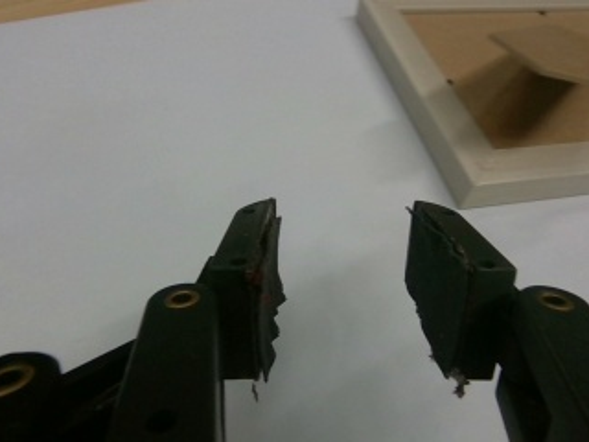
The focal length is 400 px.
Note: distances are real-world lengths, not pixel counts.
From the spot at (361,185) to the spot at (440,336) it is 13.4 cm.
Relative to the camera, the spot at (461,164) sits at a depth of 20.1 cm.
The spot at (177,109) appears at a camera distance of 24.3 cm.
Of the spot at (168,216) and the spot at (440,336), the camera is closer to the spot at (440,336).
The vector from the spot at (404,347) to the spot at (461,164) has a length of 9.9 cm.
